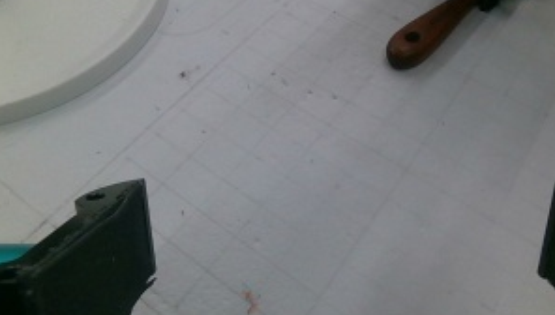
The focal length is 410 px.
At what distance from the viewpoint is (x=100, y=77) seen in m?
0.243

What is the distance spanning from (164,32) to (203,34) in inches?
0.98

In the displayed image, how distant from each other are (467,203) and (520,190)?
0.030 m

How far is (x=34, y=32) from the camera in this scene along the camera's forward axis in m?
0.255

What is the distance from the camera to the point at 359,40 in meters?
0.257

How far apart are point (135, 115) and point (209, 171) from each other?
0.057 metres

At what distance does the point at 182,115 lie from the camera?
22.9 centimetres

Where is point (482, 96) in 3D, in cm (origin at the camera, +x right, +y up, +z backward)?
(11.9, 3.5, -22.9)

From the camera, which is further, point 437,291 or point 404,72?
point 404,72

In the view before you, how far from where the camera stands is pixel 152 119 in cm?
22.8

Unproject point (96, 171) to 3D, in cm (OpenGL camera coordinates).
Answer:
(-9.1, -0.7, -21.2)

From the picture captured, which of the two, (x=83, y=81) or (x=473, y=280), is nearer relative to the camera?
(x=473, y=280)

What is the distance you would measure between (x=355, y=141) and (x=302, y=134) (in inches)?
1.12

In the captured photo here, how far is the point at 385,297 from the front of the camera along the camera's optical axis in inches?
6.76

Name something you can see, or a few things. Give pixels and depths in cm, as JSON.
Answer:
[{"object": "spoon", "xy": [434, 29], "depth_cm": 24.4}]

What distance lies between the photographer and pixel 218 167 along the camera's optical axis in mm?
210

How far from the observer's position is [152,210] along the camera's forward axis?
199 millimetres
